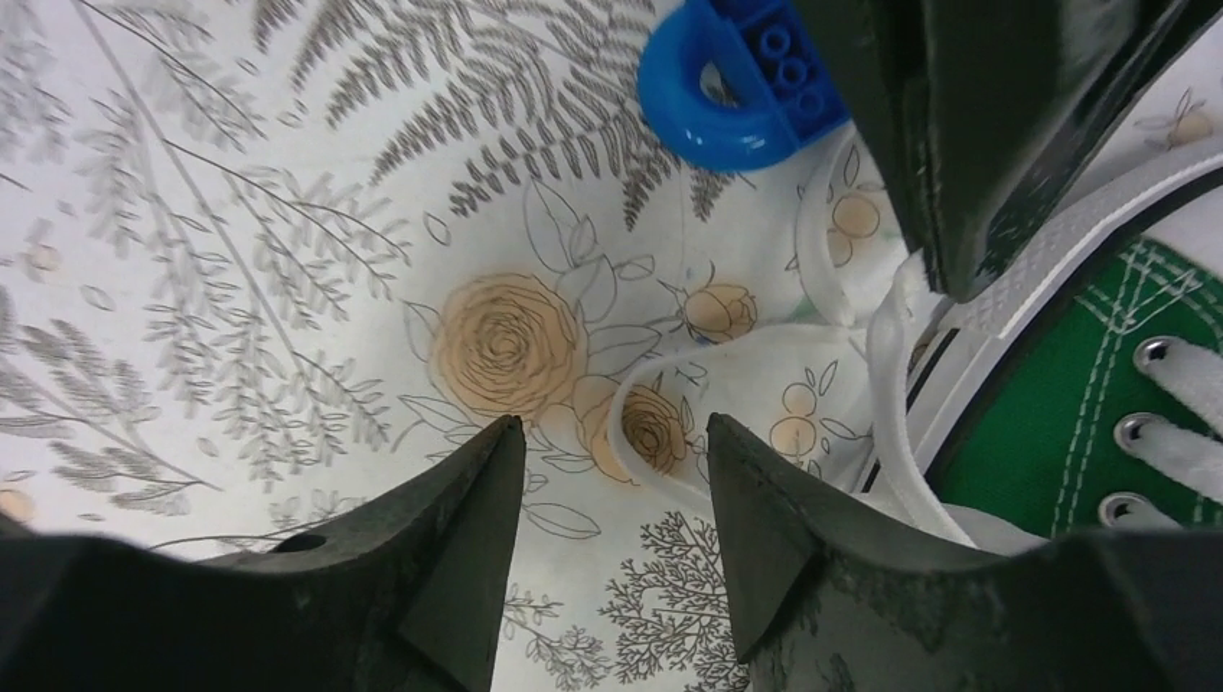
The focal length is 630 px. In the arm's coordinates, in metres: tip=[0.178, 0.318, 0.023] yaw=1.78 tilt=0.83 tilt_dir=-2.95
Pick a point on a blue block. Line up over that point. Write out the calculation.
Blue block: at (740, 35)
Spot straight below the gripper: (613, 418)
Error right in the image ≈ 0.029 m
Error up in the image ≈ 0.091 m
Image right, in the arm's axes = (cos(yaw), sin(yaw)) = (cos(1.78), sin(1.78)) = (-0.208, 0.978)
Image up, in the arm's axes = (-sin(yaw), cos(yaw)) = (-0.978, -0.208)
Move = error right × image right + error up × image up = 0.029 × (-0.208, 0.978) + 0.091 × (-0.978, -0.208) = (-0.095, 0.009) m
New position = tip + move = (0.178, 0.318) + (-0.095, 0.009) = (0.083, 0.327) m
Length of the move = √((-0.095)² + 0.009²) = 0.095 m
Lined up before the move (within 0.02 m)? 0.095 ≥ 0.02, so no
